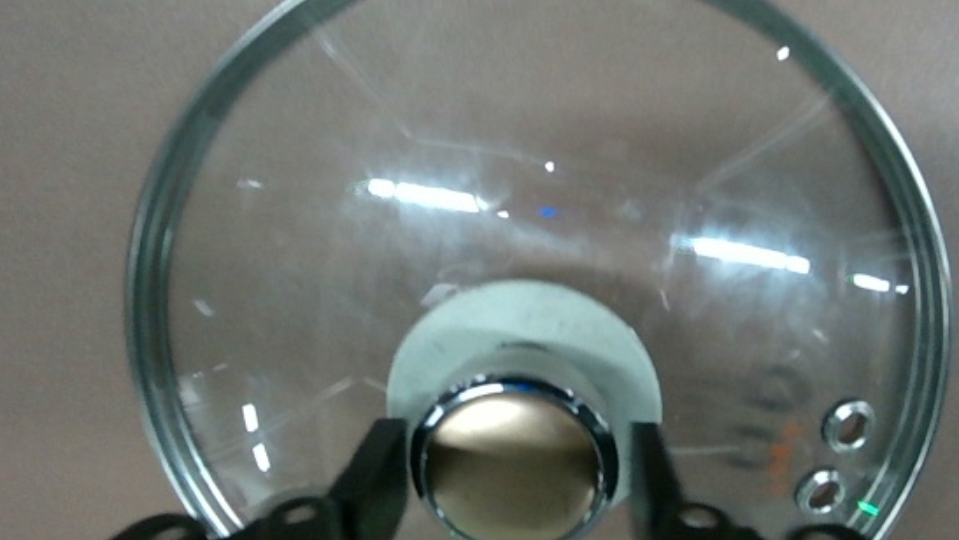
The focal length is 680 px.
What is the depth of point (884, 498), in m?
0.209
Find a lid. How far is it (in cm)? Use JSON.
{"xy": [575, 114], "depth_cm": 19.2}
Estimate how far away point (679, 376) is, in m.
0.207
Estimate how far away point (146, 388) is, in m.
0.210
